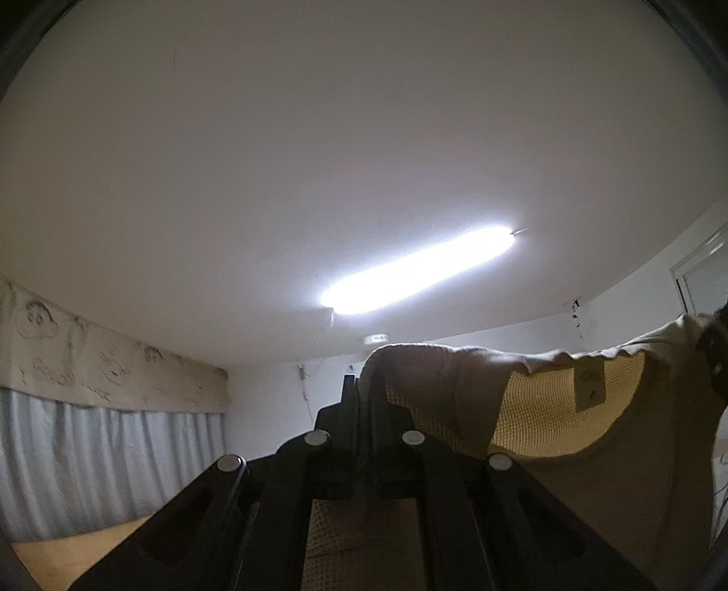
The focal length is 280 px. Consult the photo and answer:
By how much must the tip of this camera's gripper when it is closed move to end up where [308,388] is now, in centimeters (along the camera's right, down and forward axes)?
(-27.8, 37.0, 128.5)

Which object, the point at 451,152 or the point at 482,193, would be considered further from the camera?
the point at 482,193

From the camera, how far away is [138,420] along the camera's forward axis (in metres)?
0.718

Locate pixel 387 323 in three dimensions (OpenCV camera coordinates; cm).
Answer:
(10.0, 4.7, 106.1)

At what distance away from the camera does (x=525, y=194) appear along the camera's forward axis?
0.437 meters

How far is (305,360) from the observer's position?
1458 millimetres

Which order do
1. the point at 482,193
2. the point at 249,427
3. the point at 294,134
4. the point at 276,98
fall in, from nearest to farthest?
the point at 276,98 < the point at 294,134 < the point at 482,193 < the point at 249,427

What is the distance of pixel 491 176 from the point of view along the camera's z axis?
1.287 ft

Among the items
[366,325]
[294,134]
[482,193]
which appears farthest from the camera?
[366,325]

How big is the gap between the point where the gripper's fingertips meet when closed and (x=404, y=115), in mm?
317

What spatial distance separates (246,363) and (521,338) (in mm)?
1543

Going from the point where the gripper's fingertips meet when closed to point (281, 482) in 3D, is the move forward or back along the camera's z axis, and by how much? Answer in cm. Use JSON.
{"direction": "back", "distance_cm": 7.3}

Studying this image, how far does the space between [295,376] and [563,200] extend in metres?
1.390

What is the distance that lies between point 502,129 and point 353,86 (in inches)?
8.55

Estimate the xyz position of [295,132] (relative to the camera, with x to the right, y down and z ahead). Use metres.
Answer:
(-0.081, -0.217, 0.283)

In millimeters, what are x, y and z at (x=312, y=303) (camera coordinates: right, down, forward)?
(-137, -20, 777)

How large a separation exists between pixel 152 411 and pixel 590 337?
2.289m

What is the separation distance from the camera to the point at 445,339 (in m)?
1.449

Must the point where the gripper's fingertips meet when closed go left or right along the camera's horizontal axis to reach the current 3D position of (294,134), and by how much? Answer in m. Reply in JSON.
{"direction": "left", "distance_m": 0.082}

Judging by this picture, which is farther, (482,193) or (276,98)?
(482,193)

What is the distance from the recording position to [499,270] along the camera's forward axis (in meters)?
0.743

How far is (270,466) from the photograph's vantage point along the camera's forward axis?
0.062m

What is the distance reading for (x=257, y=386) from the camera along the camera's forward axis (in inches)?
55.71

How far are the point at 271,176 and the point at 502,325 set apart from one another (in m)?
1.439

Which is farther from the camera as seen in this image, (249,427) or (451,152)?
(249,427)

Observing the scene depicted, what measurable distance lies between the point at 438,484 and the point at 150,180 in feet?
1.464

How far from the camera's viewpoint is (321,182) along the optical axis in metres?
0.375
